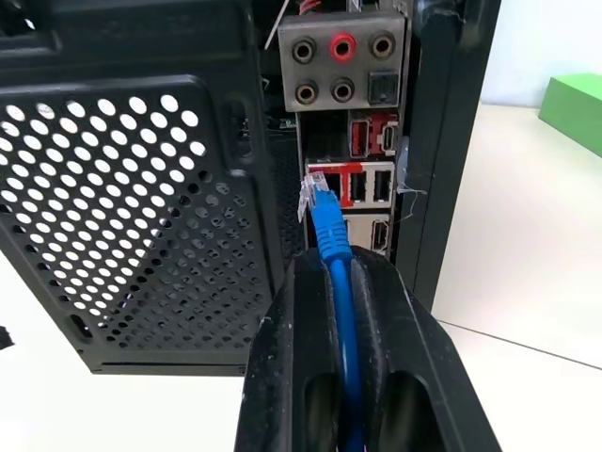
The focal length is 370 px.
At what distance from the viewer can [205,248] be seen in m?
0.149

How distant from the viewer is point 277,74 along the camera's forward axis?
0.114 metres

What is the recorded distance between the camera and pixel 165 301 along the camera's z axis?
169mm

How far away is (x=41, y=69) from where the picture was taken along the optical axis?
0.346ft

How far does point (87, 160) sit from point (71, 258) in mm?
50

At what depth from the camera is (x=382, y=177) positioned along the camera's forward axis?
13.2 centimetres

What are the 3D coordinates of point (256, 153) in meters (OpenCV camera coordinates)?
(-0.013, -0.024, 0.125)

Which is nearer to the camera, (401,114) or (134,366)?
(401,114)

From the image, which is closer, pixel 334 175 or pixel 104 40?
pixel 104 40

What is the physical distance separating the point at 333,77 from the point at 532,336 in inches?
7.75

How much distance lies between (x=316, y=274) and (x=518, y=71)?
1.732ft

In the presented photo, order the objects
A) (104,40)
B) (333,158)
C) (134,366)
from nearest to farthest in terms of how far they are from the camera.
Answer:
(104,40) < (333,158) < (134,366)

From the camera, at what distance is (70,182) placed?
0.427 feet

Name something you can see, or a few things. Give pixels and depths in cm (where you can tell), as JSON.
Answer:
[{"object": "port", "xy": [331, 182], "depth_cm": 13.3}, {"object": "blue ethernet cable", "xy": [331, 240]}]

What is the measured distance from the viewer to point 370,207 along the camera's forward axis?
0.456 feet

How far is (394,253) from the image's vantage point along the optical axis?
5.95 inches

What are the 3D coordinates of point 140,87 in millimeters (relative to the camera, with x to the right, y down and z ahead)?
(-46, -41, 108)

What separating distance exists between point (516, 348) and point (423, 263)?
0.356 ft
